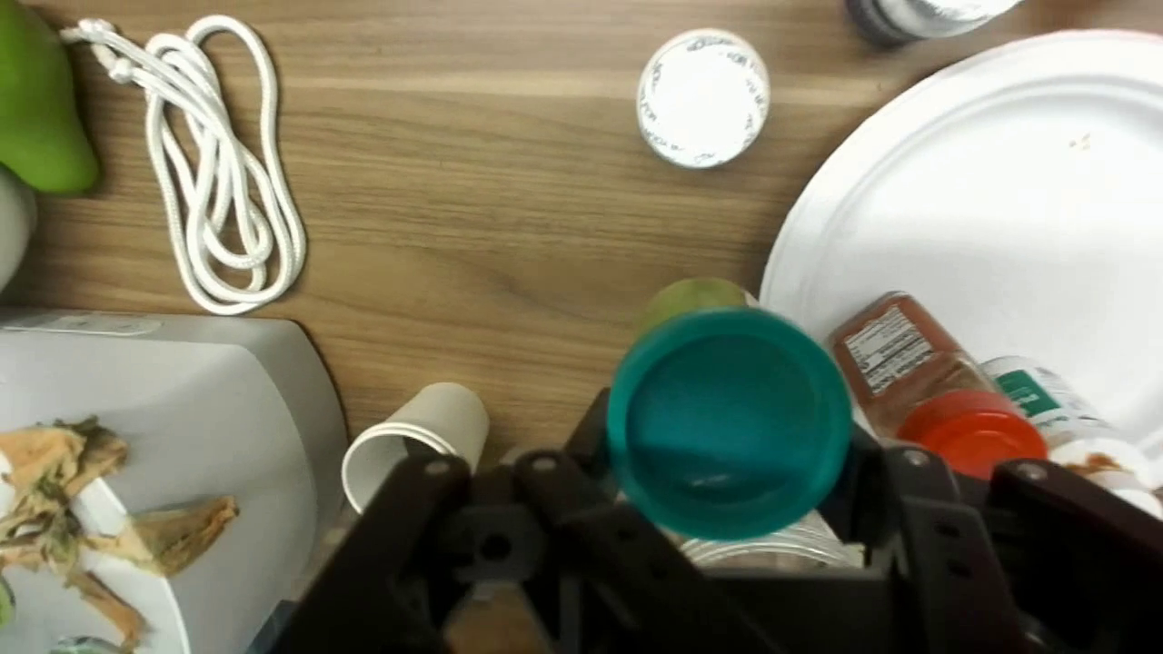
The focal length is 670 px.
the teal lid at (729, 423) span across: 52 mm.
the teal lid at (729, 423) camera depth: 149 mm.
